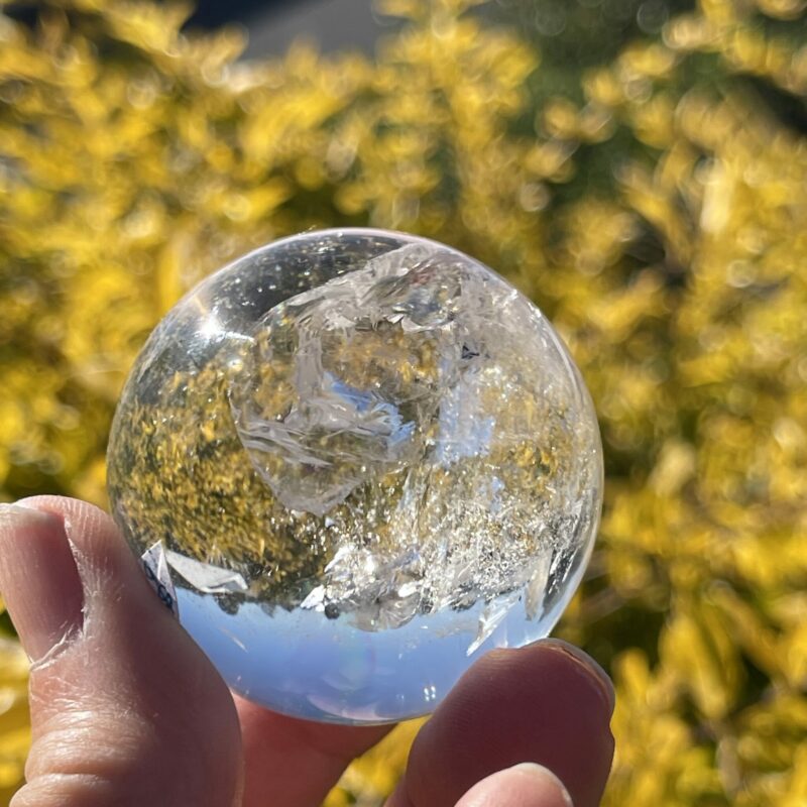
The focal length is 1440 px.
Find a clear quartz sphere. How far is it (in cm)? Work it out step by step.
Location: (358, 471)
Edge pixels: (221, 269), (479, 653)
Size in the image = √((479 − 221)² + (653 − 269)²) = 463 px
Real size ≈ 4.5 cm
Distance from the camera = focal length × real size / size in the image = 1440 × 4.5 / 463 = 14.0 cm
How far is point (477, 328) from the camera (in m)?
0.143
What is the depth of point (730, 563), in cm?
20.4
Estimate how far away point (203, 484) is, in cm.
13.9
